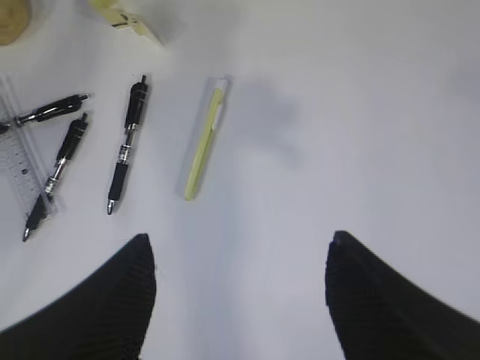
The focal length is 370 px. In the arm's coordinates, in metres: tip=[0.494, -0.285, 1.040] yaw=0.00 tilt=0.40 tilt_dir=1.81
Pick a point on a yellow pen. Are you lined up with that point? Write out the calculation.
Yellow pen: pixel (215, 106)
Spot straight below the gripper: (257, 180)
Error right in the picture ~ -0.042 m
Error up in the picture ~ 0.073 m
Picture right, in the arm's axes = (cos(yaw), sin(yaw)) = (cos(0.00), sin(0.00)) = (1.000, 0.000)
Picture up, in the arm's axes = (-sin(yaw), cos(yaw)) = (0.000, 1.000)
Move = error right * picture right + error up * picture up = -0.042 * (1.000, 0.000) + 0.073 * (0.000, 1.000) = (-0.042, 0.073) m
Target = tip + move = (0.494, -0.285) + (-0.042, 0.073) = (0.452, -0.212) m
Distance to move = sqrt((-0.042)**2 + 0.073**2) = 0.084 m
Lined up (within 0.02 m)? 0.084 >= 0.02, so no
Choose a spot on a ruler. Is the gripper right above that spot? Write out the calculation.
Ruler: pixel (19, 166)
Spot straight below the gripper: (257, 180)
Error right in the picture ~ -0.252 m
Error up in the picture ~ 0.014 m
Picture right, in the arm's axes = (cos(yaw), sin(yaw)) = (cos(0.00), sin(0.00)) = (1.000, 0.000)
Picture up, in the arm's axes = (-sin(yaw), cos(yaw)) = (0.000, 1.000)
Move = error right * picture right + error up * picture up = -0.252 * (1.000, 0.000) + 0.014 * (0.000, 1.000) = (-0.252, 0.014) m
Target = tip + move = (0.494, -0.285) + (-0.252, 0.014) = (0.242, -0.271) m
Distance to move = sqrt((-0.252)**2 + 0.014**2) = 0.252 m
Lined up (within 0.02 m)? 0.252 >= 0.02, so no
